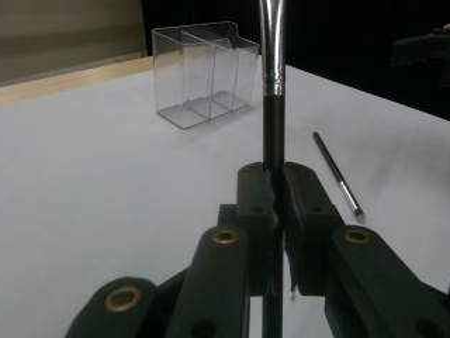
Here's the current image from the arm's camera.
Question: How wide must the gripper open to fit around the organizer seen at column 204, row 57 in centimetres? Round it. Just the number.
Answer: 13

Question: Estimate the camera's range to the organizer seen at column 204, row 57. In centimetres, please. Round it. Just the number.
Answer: 33

